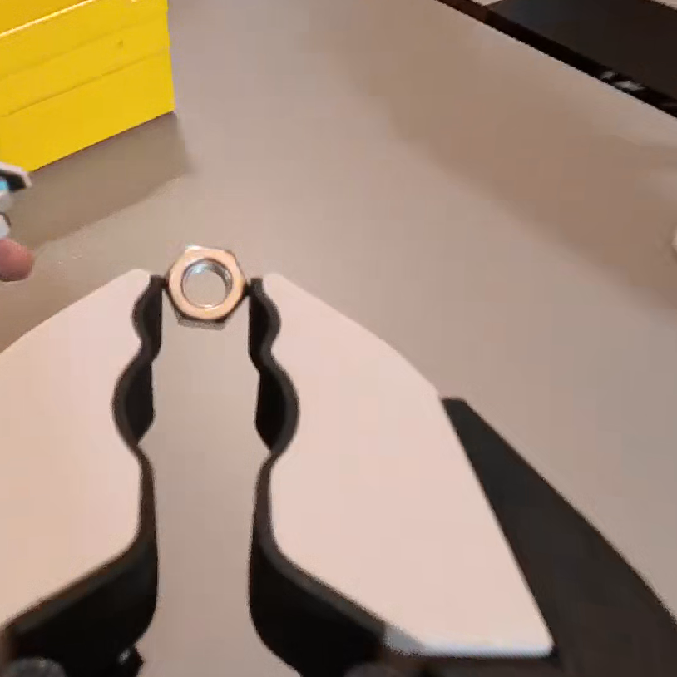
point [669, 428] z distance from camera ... 32 cm
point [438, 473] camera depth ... 9 cm
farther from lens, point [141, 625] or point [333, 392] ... point [333, 392]
